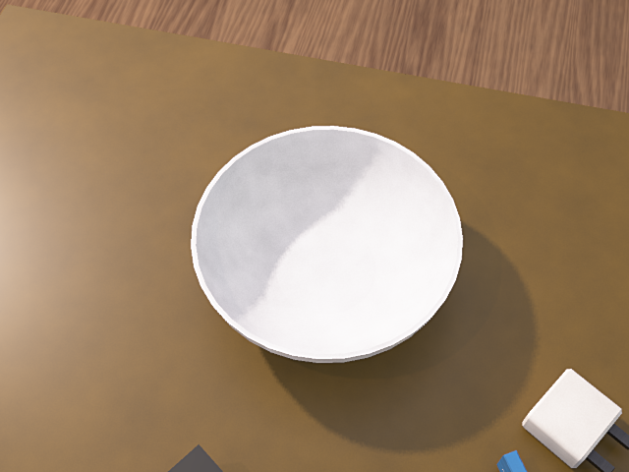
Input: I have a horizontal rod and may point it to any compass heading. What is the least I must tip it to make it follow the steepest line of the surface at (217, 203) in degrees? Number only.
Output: 69
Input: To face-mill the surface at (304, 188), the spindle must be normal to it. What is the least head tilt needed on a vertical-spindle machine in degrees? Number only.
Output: 41
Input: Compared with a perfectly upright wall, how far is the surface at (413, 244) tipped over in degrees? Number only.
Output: 50
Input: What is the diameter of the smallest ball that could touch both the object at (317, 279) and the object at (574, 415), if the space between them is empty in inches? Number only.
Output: 3.2
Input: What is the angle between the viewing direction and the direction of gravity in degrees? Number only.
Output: 31
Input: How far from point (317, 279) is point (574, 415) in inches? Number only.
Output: 7.2
